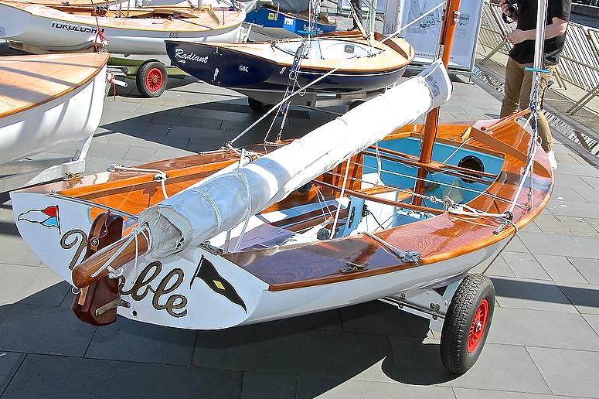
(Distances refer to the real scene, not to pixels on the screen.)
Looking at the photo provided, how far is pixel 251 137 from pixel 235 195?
196 inches

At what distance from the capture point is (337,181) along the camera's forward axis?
4.53 metres

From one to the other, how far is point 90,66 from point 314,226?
7.81ft

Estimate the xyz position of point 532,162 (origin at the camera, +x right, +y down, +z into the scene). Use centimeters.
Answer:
(150, -24, 419)

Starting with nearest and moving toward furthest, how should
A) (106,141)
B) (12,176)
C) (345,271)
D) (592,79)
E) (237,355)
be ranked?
(345,271)
(237,355)
(12,176)
(106,141)
(592,79)

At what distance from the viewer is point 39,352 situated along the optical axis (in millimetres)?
3358

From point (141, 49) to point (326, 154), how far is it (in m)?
6.24

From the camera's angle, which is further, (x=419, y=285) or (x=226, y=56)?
(x=226, y=56)

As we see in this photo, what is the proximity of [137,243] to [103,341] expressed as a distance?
144 cm

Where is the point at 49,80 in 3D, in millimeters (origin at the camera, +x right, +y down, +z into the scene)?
(-1850, -879, 4841)

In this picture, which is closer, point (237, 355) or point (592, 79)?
point (237, 355)

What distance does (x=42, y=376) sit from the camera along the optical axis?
3.19 m

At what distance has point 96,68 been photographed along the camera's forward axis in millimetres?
5213

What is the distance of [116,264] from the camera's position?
231cm

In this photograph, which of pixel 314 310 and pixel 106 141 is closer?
pixel 314 310

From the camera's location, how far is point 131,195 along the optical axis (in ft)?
11.2

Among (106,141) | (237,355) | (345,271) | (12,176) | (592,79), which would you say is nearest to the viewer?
(345,271)

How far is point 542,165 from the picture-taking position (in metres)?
4.65

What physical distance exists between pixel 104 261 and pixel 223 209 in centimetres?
47

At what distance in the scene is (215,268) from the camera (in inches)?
103

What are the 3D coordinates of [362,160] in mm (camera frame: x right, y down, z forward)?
(455, -284, 4751)

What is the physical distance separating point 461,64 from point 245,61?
5873 millimetres

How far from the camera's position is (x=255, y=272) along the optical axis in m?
2.80
